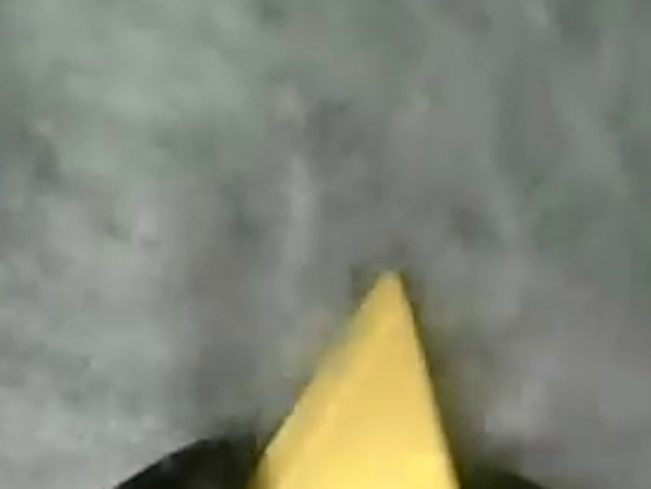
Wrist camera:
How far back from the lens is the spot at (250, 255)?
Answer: 109 mm.
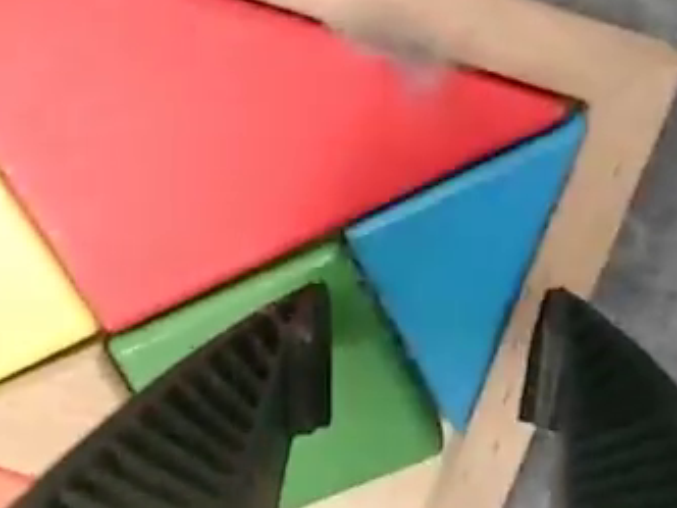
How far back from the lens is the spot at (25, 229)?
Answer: 134 mm.
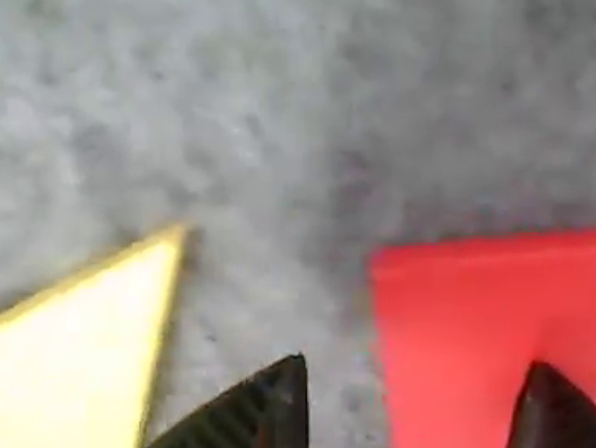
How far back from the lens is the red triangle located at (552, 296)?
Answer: 123 mm.
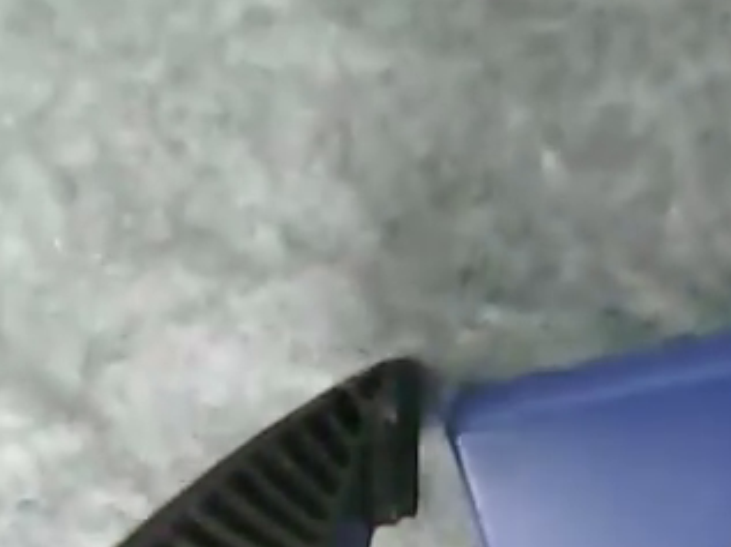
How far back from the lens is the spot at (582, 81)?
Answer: 126 mm.
